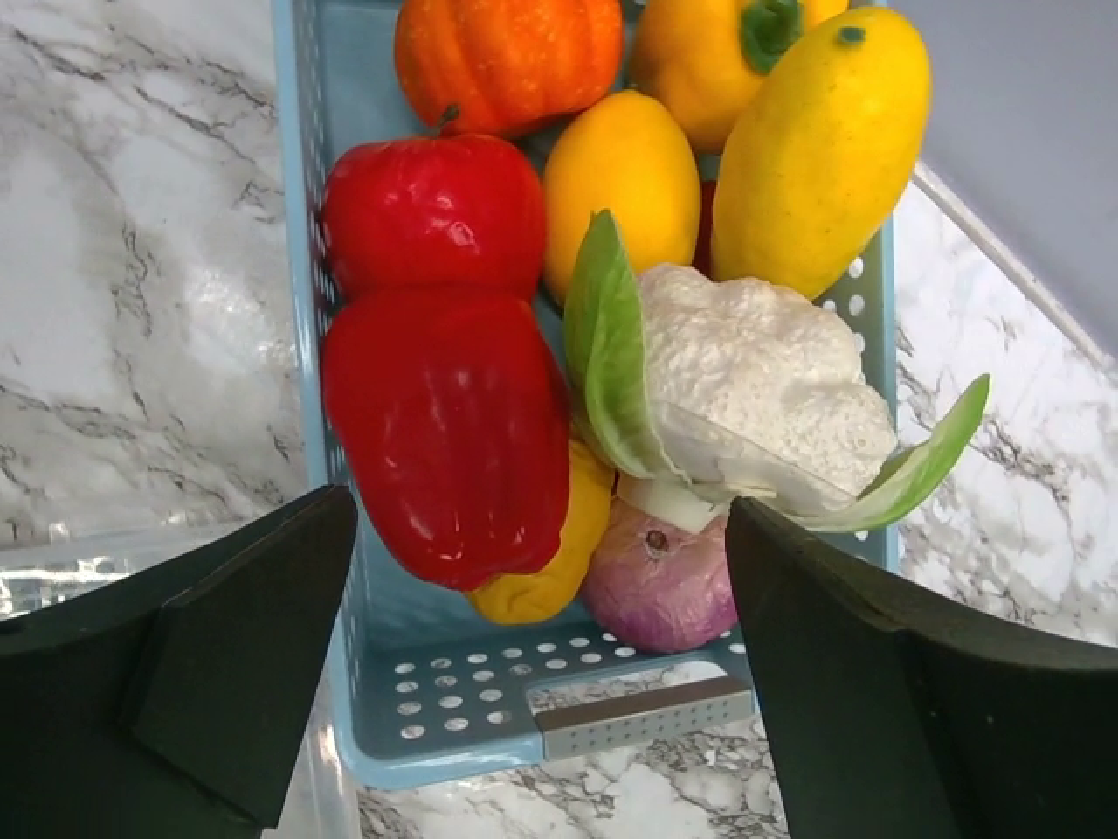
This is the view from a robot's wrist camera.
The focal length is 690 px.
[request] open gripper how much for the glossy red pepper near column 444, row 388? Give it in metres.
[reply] My estimate is 0.066 m.
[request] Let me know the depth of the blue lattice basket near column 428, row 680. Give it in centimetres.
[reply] I'd estimate 26.2 cm.
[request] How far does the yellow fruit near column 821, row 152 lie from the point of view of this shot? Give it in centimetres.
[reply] Roughly 19.6 cm.
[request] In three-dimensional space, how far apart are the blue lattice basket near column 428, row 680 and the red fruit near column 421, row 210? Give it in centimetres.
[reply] About 17.2 cm.
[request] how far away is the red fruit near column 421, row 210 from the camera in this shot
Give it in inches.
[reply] 8.2 in.
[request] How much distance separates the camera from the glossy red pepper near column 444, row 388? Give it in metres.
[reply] Somewhere near 0.186 m.
